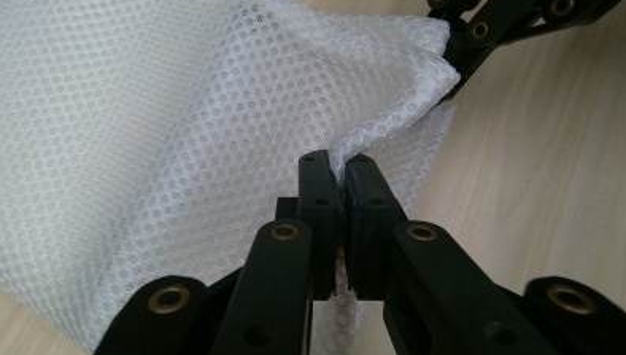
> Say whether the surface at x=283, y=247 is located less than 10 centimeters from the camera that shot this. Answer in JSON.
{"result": true}
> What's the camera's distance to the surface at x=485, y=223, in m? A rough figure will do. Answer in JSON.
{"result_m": 0.15}
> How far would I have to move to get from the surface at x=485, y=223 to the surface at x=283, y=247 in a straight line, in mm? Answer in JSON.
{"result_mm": 112}
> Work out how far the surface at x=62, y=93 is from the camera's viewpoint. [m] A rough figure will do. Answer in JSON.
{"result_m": 0.16}
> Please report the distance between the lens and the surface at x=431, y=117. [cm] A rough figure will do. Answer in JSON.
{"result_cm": 15}
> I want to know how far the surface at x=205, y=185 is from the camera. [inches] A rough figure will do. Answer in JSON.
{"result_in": 5}
